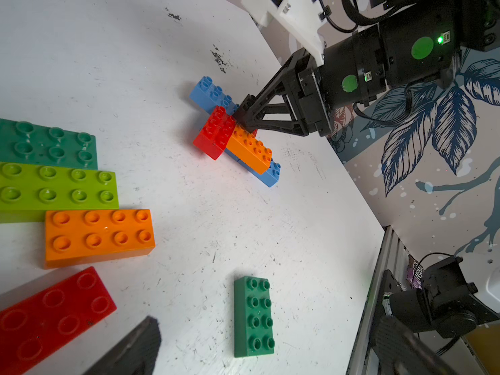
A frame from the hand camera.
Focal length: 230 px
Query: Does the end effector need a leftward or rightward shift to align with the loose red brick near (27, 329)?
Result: Left
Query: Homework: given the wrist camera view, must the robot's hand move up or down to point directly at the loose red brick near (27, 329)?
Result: Down
